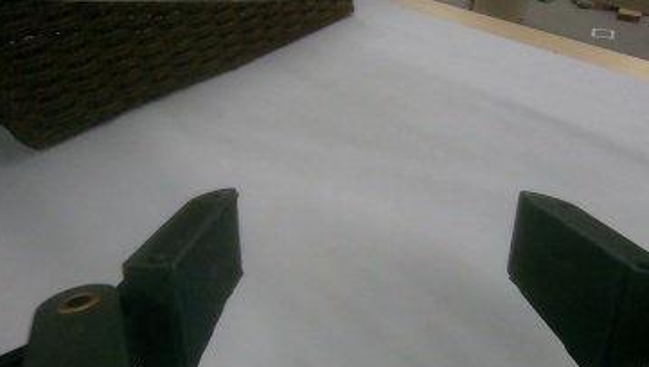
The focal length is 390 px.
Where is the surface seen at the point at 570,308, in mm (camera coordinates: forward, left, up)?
(79, -51, -26)

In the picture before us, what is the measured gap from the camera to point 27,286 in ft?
0.742

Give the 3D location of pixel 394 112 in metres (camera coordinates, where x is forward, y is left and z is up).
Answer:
(0.330, -0.060, 0.060)

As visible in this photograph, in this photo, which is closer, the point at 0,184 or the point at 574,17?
the point at 0,184

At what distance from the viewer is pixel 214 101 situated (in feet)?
1.173

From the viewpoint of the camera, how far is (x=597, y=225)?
0.079 metres

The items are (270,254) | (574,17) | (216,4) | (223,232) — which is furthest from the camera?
(574,17)

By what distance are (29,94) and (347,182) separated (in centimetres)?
24.5

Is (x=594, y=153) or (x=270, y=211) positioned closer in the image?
(x=270, y=211)

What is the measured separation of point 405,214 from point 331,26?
304 mm

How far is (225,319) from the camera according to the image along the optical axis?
20.3 cm

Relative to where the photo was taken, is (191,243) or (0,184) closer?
(191,243)

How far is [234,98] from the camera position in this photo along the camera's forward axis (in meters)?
0.359

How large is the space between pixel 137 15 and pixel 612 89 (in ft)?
1.350

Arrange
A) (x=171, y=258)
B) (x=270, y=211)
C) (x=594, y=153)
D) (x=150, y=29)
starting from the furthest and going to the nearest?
1. (x=150, y=29)
2. (x=594, y=153)
3. (x=270, y=211)
4. (x=171, y=258)

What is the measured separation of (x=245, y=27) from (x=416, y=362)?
0.338 m

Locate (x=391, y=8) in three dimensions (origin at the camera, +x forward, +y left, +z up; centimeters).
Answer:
(49.7, -8.5, 22.4)

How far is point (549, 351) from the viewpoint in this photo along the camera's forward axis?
0.587 ft

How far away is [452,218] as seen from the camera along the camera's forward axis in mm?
242

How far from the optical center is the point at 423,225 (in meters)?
0.239

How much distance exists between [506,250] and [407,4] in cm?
44.0

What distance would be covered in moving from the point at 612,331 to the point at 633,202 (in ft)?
0.747

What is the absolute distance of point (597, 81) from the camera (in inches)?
13.69
